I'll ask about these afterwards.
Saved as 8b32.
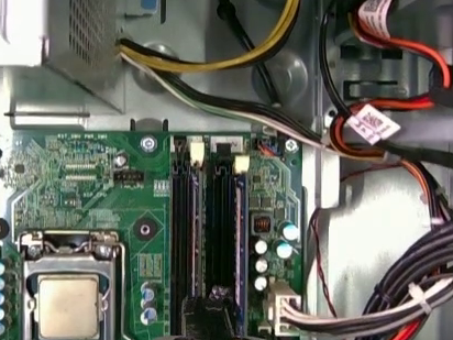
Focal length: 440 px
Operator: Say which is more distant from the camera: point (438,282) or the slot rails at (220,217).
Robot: The slot rails at (220,217).
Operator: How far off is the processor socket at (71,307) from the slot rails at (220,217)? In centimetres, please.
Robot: ~8.7 centimeters.
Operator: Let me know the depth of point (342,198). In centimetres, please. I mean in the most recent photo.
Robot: ~25.2 centimeters.
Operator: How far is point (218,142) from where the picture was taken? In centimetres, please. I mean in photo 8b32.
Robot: ~22.3 centimeters.
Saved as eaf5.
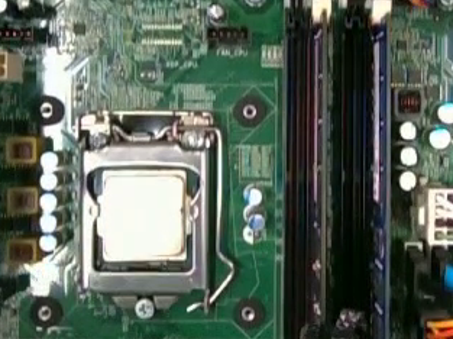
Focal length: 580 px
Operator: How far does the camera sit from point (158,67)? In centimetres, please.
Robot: ~21.7 centimeters.
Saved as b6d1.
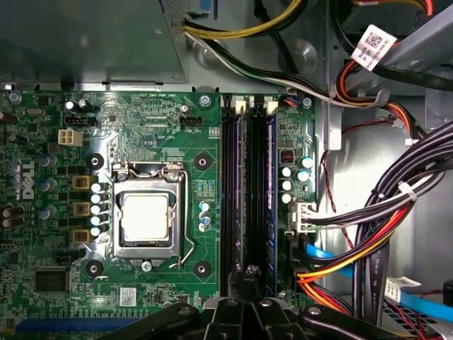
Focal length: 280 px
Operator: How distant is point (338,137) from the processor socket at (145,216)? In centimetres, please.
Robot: ~15.1 centimeters.
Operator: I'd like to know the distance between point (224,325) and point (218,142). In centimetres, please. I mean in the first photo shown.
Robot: ~11.1 centimeters.
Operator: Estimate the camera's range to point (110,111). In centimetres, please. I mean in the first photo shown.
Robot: ~20.6 centimeters.
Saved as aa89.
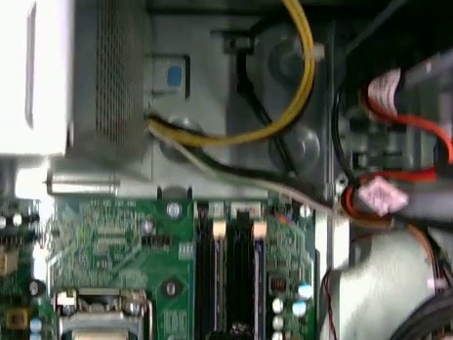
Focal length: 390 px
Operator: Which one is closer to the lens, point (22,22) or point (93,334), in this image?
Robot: Point (22,22).
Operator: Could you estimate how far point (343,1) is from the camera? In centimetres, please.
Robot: ~21.6 centimeters.
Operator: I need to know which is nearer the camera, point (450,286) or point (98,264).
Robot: Point (450,286).
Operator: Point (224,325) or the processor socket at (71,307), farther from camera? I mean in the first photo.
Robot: The processor socket at (71,307).
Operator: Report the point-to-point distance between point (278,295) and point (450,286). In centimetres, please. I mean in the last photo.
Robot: ~8.1 centimeters.
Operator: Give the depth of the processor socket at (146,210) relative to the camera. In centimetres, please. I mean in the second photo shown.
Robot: ~21.5 centimeters.
